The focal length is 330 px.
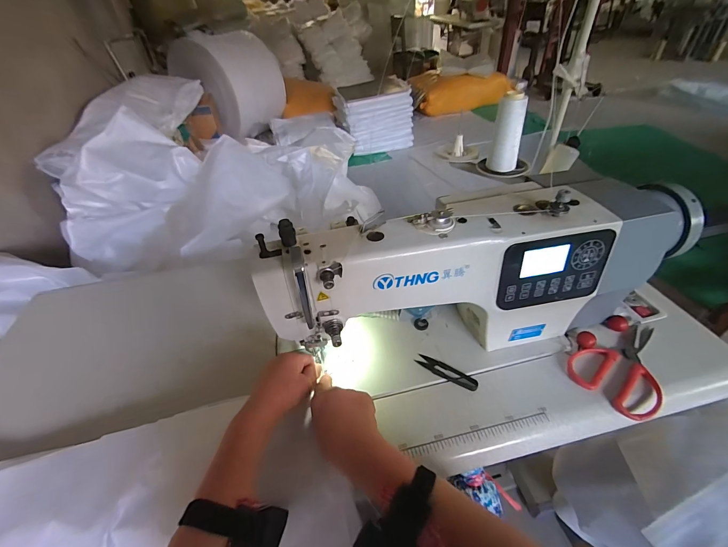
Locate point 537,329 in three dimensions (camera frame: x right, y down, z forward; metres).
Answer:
(0.277, 0.089, 0.528)

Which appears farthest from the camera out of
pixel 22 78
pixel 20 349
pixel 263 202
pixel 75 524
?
pixel 22 78

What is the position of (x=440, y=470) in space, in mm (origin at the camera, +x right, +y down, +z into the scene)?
(98, 252, 423)

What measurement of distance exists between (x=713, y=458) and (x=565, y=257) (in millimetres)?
513

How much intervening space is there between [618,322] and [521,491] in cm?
73.8

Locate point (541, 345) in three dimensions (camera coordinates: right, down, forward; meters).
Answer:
(0.292, 0.119, 0.542)

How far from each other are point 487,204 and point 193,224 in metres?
0.859

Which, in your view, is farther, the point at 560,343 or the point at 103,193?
the point at 103,193

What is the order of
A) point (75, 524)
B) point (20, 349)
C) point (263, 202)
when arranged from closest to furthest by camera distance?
point (75, 524) < point (20, 349) < point (263, 202)

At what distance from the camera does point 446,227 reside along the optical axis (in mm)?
418

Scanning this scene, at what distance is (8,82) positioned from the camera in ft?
5.209

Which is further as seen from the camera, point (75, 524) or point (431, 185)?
point (431, 185)

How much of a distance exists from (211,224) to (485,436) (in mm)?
890

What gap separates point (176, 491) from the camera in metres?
0.405

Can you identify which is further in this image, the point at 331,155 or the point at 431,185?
the point at 431,185

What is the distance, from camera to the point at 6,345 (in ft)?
2.148

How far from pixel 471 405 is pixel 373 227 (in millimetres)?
292

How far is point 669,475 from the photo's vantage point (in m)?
0.580

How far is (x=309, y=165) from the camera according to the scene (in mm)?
1244

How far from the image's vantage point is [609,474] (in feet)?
2.128

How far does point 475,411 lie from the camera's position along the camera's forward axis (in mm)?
469

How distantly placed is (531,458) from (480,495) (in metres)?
0.500

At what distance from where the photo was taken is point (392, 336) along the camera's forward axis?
22.47 inches
